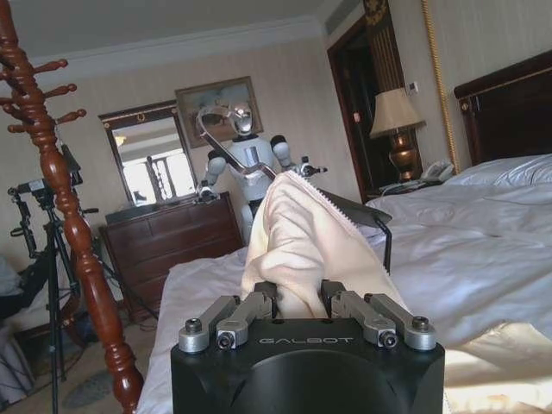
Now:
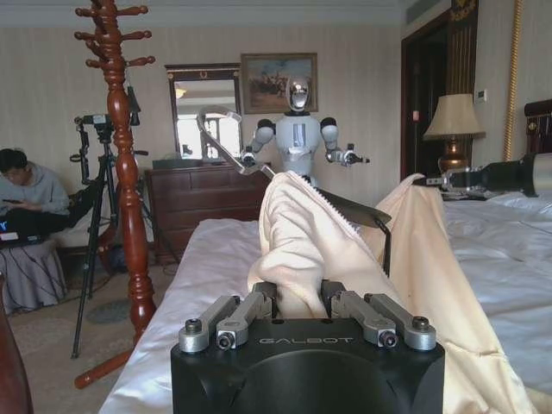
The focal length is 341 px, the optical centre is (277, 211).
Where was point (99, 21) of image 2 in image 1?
[15, 83]
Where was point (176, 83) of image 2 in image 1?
[114, 131]
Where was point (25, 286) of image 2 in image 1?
out of view
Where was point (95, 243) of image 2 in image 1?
[57, 318]
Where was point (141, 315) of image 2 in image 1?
[127, 388]
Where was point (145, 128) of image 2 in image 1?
[89, 184]
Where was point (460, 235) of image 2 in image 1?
[433, 223]
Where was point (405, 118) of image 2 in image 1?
[348, 121]
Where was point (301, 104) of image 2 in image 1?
[247, 128]
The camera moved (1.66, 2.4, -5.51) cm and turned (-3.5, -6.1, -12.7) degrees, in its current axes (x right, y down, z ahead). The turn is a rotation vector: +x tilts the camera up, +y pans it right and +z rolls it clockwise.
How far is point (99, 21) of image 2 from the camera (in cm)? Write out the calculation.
In image 1: (15, 83)
Lens distortion: small
Corrected for the turn = (15, 83) rotated by (3.5, 6.1, 12.7) degrees = (96, 19)
Disparity in x = 96 - 99 = -3 px, too small to triangulate
Estimated depth ≈ 120.0 cm
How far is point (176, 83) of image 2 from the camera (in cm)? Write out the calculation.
In image 1: (114, 131)
Lens distortion: small
Corrected for the turn = (114, 131) rotated by (3.5, 6.1, 12.7) degrees = (177, 83)
Disparity in x = 177 - 176 = 1 px, too small to triangulate
Estimated depth ≈ 340.8 cm
